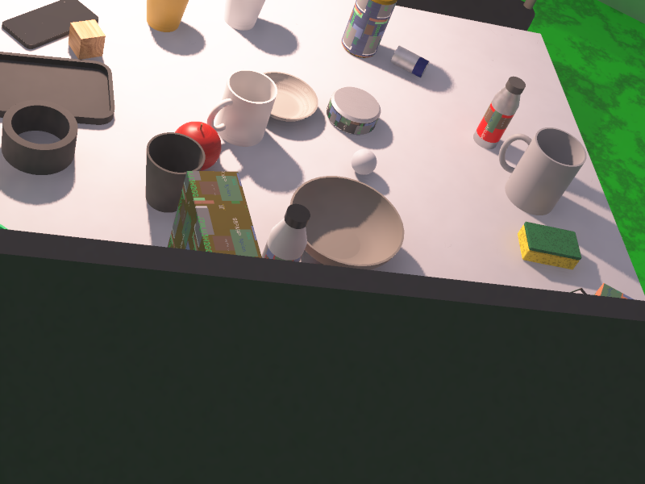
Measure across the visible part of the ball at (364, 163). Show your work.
Actual span ≈ 3.8 cm
Endpoints: (364, 149), (364, 174)
Span in the image = 174 - 149 = 25 px
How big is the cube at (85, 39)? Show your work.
Actual span ≈ 6.0 cm
Endpoints: (68, 41), (105, 37)
Span in the image = √((105 - 68)² + (41 - 37)²) = 37 px
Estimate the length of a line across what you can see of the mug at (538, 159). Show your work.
Actual span ≈ 13.6 cm
Endpoints: (511, 201), (559, 129)
Span in the image = √((559 - 511)² + (201 - 129)²) = 87 px
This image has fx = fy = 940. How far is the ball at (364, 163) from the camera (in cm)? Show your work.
Distance from the camera = focal length · actual span / span in the image = 940 · 3.8 / 25 = 142.9 cm
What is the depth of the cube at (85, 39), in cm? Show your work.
Distance from the camera = focal length · actual span / span in the image = 940 · 6.0 / 37 = 152.4 cm
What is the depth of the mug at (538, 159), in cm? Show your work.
Distance from the camera = focal length · actual span / span in the image = 940 · 13.6 / 87 = 146.9 cm
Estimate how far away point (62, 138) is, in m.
1.326
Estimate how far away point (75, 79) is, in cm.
141.6
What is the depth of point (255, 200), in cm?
136.3
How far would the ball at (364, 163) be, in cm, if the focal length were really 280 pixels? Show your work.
Distance from the camera = focal length · actual span / span in the image = 280 · 3.8 / 25 = 42.6 cm
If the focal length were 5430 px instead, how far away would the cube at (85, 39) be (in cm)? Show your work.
Distance from the camera = focal length · actual span / span in the image = 5430 · 6.0 / 37 = 880.5 cm
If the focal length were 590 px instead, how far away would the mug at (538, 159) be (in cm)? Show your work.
Distance from the camera = focal length · actual span / span in the image = 590 · 13.6 / 87 = 92.2 cm
